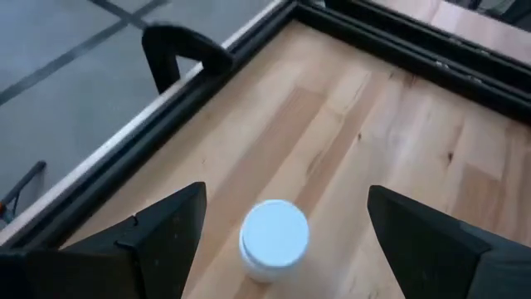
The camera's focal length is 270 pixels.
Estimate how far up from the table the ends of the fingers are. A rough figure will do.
The tips are 4 inches up.
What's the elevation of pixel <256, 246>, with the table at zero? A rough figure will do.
Its height is 3 inches.
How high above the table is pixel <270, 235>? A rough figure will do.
Its height is 3 inches.
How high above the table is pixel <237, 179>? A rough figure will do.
Its height is 0 inches.
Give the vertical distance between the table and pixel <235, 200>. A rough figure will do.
Its height is 0 inches.
